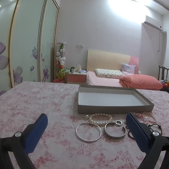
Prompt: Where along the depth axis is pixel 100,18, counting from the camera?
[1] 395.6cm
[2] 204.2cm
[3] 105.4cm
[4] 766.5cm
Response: 2

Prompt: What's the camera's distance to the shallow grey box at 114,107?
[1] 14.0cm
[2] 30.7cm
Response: 2

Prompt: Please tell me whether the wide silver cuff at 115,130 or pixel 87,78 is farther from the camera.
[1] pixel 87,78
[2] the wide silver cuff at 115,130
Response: 1

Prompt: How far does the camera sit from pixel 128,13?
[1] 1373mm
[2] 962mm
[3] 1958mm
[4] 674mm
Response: 3

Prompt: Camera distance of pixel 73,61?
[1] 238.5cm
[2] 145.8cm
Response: 1

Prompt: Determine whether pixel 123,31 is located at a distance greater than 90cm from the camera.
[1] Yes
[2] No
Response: 1

